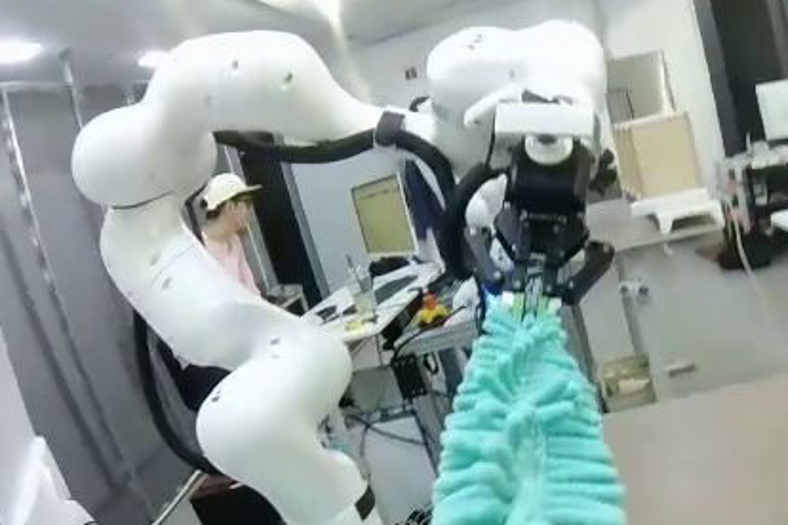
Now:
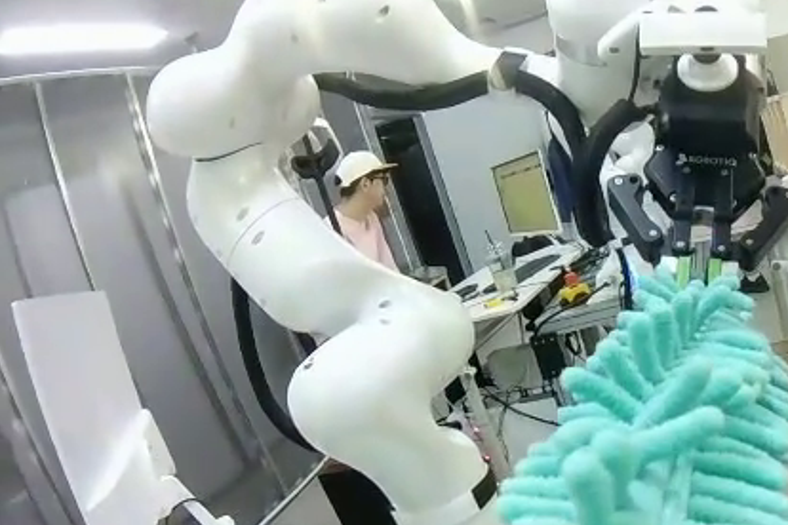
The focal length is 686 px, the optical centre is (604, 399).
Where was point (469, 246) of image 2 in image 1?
[325, 266]
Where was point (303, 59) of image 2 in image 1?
[214, 120]
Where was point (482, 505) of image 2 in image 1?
[364, 516]
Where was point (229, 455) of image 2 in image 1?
[98, 479]
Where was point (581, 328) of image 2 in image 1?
[439, 349]
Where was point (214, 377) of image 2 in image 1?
[81, 400]
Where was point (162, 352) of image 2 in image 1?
[32, 375]
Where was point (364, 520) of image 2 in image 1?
out of view
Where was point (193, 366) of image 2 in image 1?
[61, 389]
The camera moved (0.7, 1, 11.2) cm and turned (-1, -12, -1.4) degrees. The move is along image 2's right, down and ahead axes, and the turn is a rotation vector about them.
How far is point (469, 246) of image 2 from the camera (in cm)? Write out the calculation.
In image 1: (325, 266)
Lens distortion: too large to triangulate
Depth ≈ 550.0 cm
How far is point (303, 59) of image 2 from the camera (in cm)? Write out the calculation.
In image 1: (214, 120)
Lens distortion: too large to triangulate
Depth ≈ 53.1 cm
